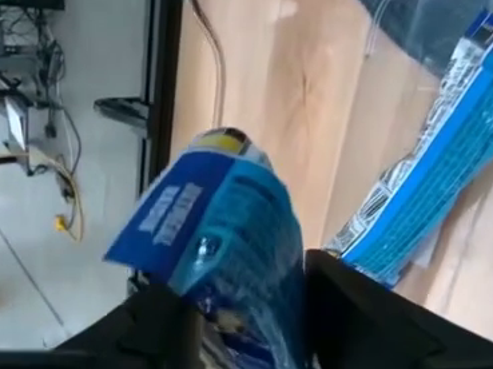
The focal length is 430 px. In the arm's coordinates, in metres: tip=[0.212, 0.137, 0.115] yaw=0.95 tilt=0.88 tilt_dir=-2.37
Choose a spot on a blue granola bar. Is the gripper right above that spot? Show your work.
Blue granola bar: at (221, 239)
Where the gripper would land: (449, 204)
Error right in the image ≈ 0.019 m (measured in the arm's xy plane; from this camera angle, the point appears left of the landing spot)
Error up in the image ≈ 0.018 m (measured in the arm's xy plane; from this camera angle, the point appears below the landing spot)
Image right, in the arm's axes = (cos(yaw), sin(yaw)) = (cos(0.95), sin(0.95)) = (0.582, 0.813)
Image up, in the arm's axes = (-sin(yaw), cos(yaw)) = (-0.813, 0.582)
Move = error right · image right + error up · image up = 0.019 · (0.582, 0.813) + 0.018 · (-0.813, 0.582) = (-0.004, 0.026) m
Target = tip + move = (0.212, 0.137) + (-0.004, 0.026) = (0.208, 0.163) m
Distance to move = √((-0.004)² + 0.026²) = 0.026 m
Lined up (within 0.02 m)? 0.026 ≥ 0.02, so no
